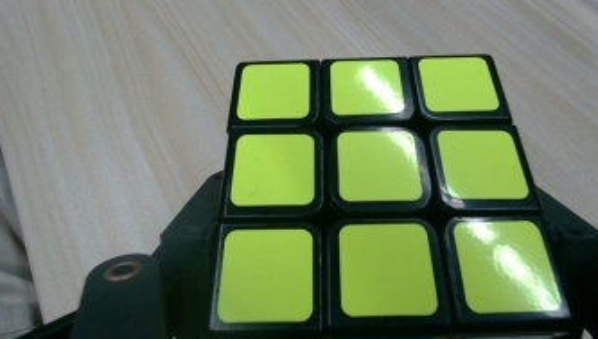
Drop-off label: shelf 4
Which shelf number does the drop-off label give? Shelf 4
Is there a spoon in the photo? No, there is no spoon in view.
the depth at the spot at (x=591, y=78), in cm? 14.7 centimetres
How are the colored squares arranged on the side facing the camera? They form a grid of three rows and three columns, separated by black edges.
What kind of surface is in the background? It is a pale surface that looks like light wood.
